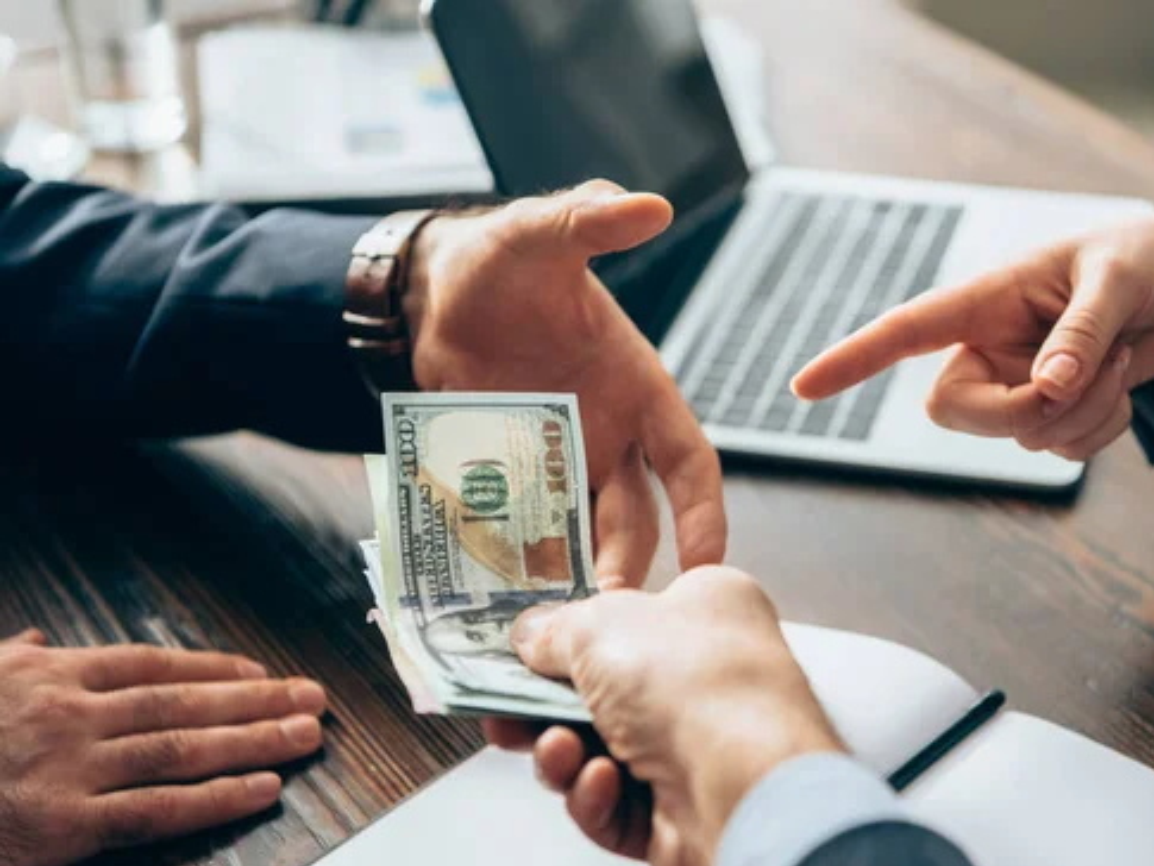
Prompt: Taking depth into account, what's the distance between the 100 dollar bill at (481, 541) and the laptop keyboard at (810, 308)? Tell me briefly.
Response: Around 0.281 m, point to point.

